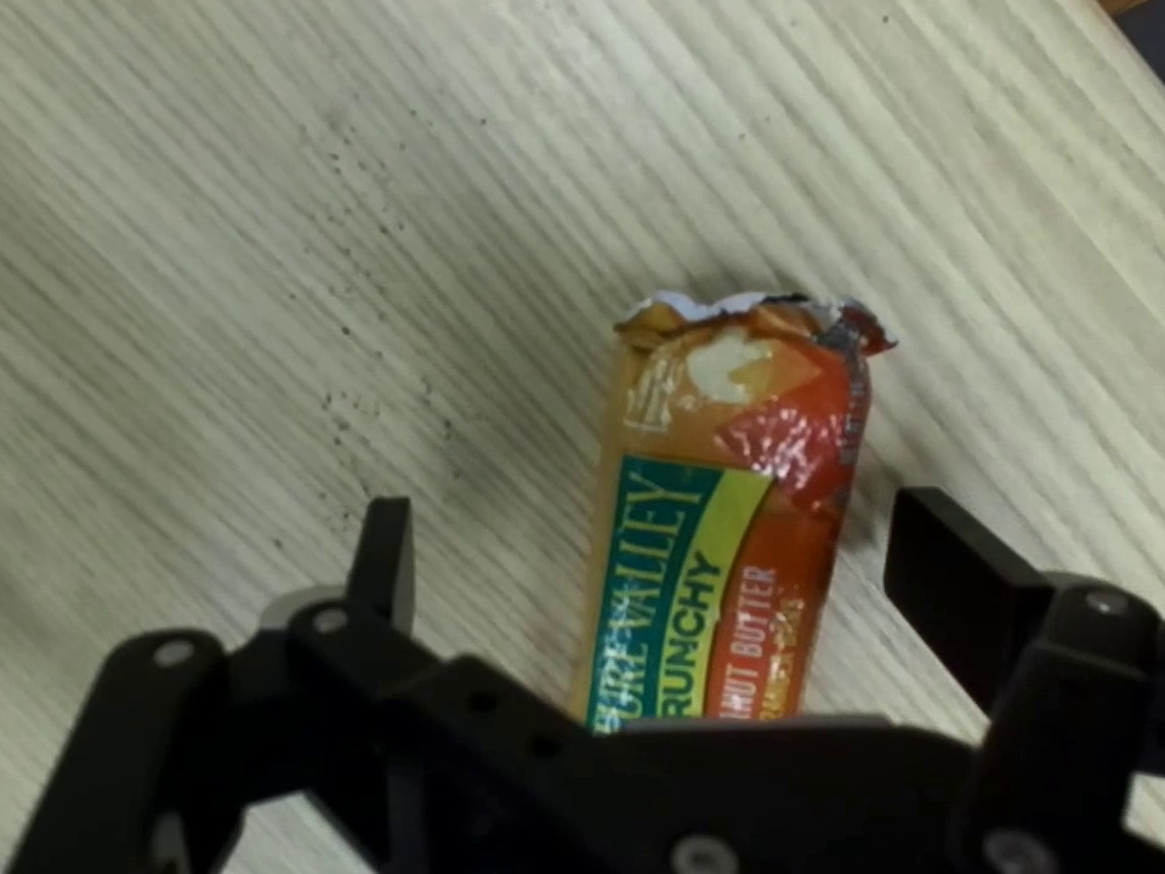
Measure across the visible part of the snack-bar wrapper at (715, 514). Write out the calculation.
True span ≈ 4.1 cm
Opposite edges: (597, 499), (838, 531)
Span in pixels = sqrt((838 - 597)^2 + (531 - 499)^2) = 243 px
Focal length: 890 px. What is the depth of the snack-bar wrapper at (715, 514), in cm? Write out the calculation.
Depth = focal length * true span / span in pixels = 890 * 4.1 / 243 = 15.0 cm
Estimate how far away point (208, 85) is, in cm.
16.4
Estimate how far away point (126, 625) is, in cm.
18.7
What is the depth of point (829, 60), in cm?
15.9
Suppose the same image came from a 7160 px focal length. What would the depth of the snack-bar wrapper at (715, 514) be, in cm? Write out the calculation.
Depth = focal length * true span / span in pixels = 7160 * 4.1 / 243 = 120.8 cm
